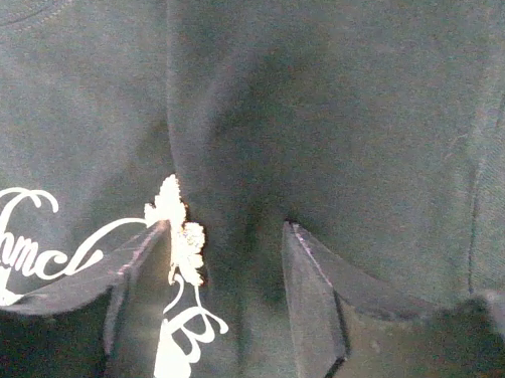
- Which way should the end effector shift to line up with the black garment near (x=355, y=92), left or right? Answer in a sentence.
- The lateral correction needed for the black garment near (x=355, y=92) is to the right.
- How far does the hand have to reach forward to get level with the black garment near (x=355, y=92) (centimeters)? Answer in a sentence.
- Projected onto the approach axis, the distance from the fingertips to the black garment near (x=355, y=92) comes to 2.3cm.
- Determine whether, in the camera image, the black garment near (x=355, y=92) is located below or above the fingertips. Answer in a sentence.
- In the camera image, the black garment near (x=355, y=92) is above the fingertips.
